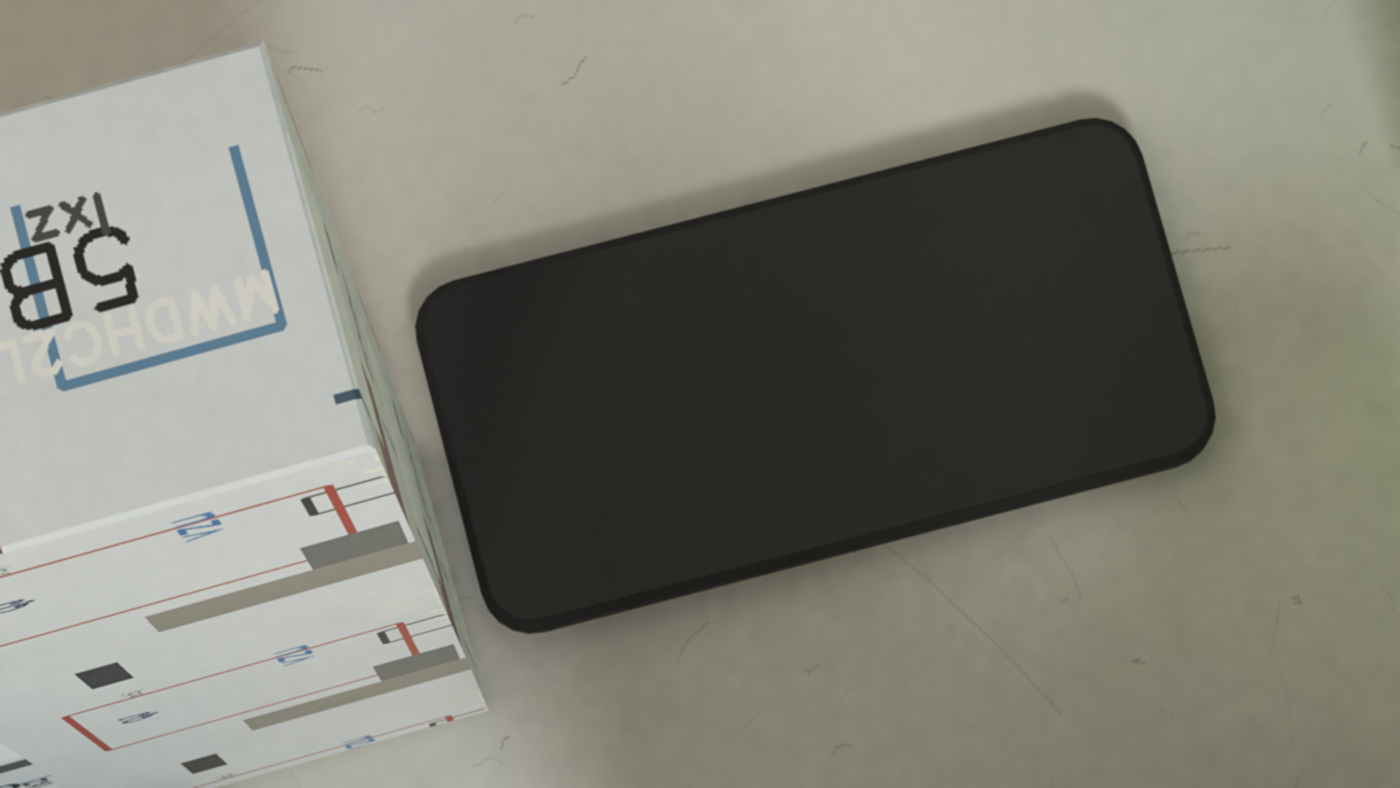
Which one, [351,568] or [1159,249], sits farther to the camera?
[1159,249]

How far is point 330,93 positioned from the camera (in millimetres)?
906

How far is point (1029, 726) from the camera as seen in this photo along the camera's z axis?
0.883 metres

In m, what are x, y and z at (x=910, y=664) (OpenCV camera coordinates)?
(0.042, 0.054, 0.885)

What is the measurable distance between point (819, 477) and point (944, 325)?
40 millimetres

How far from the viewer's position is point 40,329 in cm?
57.9

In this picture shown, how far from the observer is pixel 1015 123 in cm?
90.5

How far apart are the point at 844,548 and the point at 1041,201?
0.081 m

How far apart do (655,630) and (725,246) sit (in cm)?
7.9

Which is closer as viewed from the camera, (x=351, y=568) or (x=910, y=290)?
(x=351, y=568)

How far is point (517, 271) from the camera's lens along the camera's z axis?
89.1 cm

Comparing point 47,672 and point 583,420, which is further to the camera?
point 583,420

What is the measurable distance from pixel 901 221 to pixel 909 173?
1.0cm

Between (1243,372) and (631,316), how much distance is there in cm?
12.5

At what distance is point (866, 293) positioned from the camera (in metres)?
0.890

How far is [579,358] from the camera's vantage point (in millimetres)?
888

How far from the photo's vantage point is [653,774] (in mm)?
881

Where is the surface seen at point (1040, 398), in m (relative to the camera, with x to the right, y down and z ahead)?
(0.068, 0.001, 0.886)

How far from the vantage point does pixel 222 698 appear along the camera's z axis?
760 millimetres

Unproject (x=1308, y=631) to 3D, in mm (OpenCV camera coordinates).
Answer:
(122, 48, 886)

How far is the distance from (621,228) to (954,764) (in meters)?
0.128
